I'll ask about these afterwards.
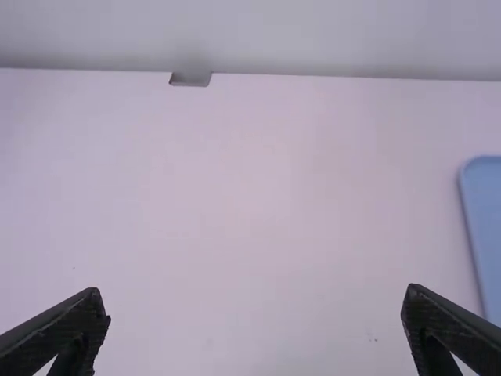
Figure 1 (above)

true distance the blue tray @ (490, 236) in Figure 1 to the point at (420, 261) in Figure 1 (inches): 3.0
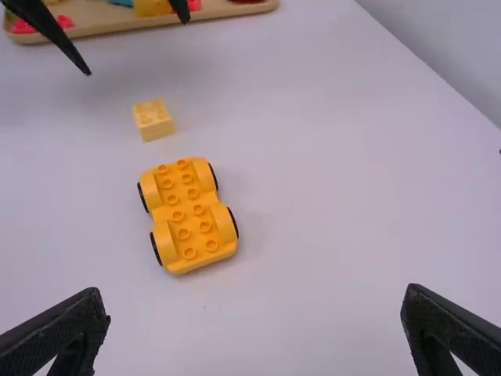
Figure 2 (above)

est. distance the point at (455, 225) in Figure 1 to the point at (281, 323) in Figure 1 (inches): 8.1
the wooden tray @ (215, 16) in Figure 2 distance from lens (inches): 17.1
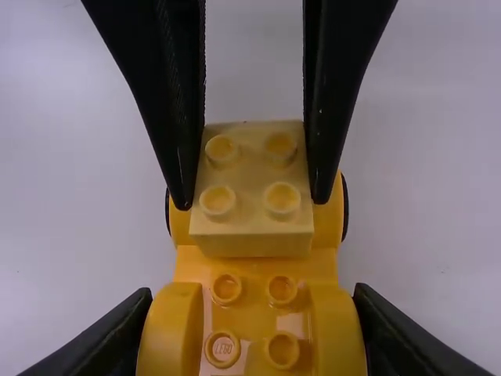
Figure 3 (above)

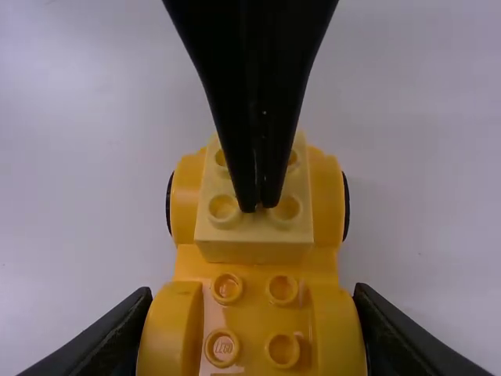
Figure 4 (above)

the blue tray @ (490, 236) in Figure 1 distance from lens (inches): 12.1
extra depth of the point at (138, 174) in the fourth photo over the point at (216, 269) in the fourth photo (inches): 1.6
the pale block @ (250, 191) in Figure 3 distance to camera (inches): 3.5
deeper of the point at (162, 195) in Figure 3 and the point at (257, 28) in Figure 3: point at (257, 28) in Figure 3
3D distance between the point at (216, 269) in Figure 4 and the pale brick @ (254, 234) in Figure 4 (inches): 0.9
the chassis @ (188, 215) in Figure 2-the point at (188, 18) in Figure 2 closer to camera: chassis @ (188, 215) in Figure 2
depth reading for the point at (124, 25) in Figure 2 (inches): 16.0
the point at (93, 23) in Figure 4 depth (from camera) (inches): 7.8
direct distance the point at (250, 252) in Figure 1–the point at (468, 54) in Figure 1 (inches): 15.8
